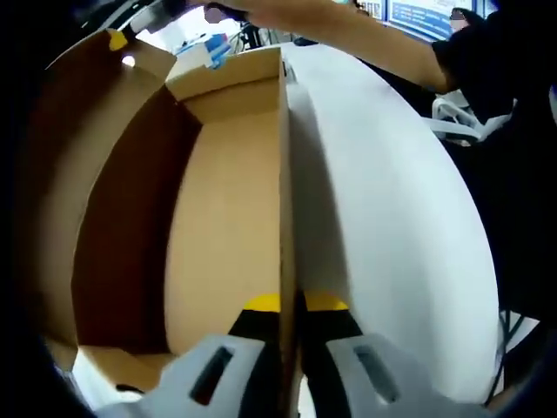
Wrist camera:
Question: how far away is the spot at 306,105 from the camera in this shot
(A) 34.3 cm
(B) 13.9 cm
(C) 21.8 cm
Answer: (C) 21.8 cm

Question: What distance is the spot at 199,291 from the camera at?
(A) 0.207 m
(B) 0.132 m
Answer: (B) 0.132 m

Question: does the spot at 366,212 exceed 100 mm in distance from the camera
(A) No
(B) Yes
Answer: (B) Yes

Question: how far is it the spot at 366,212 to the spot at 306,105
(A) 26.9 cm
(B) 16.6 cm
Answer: (B) 16.6 cm

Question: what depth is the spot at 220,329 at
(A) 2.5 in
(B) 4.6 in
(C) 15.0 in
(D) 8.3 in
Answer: (B) 4.6 in

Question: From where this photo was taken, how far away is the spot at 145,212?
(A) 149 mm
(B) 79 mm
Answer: (A) 149 mm

